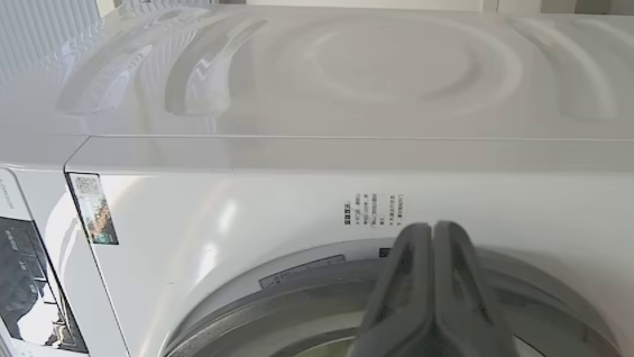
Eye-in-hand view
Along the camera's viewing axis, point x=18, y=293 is 19.7 in out.
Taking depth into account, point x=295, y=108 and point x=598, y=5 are 27.5 in apart.
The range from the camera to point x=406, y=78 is 19.2 in.
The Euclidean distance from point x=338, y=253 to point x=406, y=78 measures 6.9 in.
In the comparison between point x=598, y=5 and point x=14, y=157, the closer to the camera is point x=14, y=157.
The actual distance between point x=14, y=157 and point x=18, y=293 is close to 5.2 in.
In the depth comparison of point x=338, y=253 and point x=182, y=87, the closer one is point x=338, y=253.
